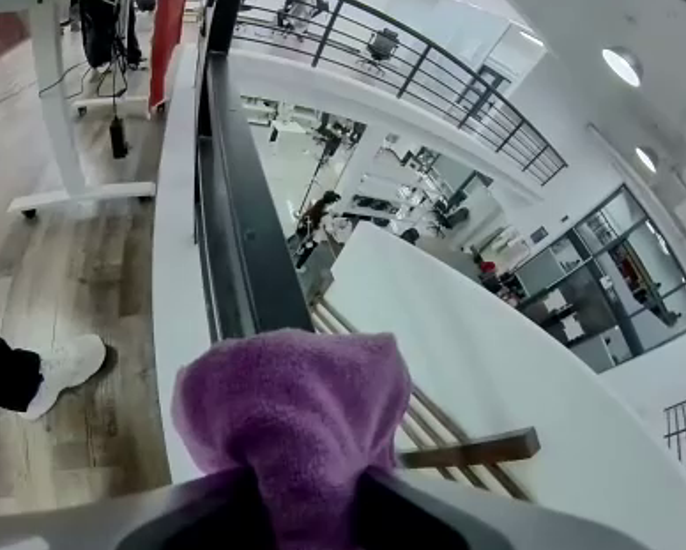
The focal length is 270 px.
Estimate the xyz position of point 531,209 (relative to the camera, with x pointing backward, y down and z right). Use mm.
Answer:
(-6467, -1902, 4918)

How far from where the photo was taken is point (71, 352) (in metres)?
0.436

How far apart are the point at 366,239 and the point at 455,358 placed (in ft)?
4.478

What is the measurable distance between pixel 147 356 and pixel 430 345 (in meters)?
1.802

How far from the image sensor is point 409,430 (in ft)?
6.287

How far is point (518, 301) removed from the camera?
691.6 centimetres

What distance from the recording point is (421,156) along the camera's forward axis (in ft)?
27.349

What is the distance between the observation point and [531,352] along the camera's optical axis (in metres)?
1.300

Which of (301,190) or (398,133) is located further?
(301,190)

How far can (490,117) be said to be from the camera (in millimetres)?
4294

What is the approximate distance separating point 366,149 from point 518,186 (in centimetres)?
390.9

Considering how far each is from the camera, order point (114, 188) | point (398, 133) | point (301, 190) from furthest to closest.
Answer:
point (301, 190) > point (398, 133) > point (114, 188)

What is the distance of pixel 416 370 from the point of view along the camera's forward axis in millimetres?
1983

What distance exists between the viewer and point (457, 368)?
5.523ft

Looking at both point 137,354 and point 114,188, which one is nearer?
point 137,354

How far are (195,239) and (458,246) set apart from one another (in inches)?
331.44

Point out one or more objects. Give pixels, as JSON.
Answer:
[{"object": "dark rail", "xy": [244, 232]}, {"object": "cloth", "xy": [303, 462]}]

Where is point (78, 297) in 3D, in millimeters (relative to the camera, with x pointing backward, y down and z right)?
(-573, 23, -769)
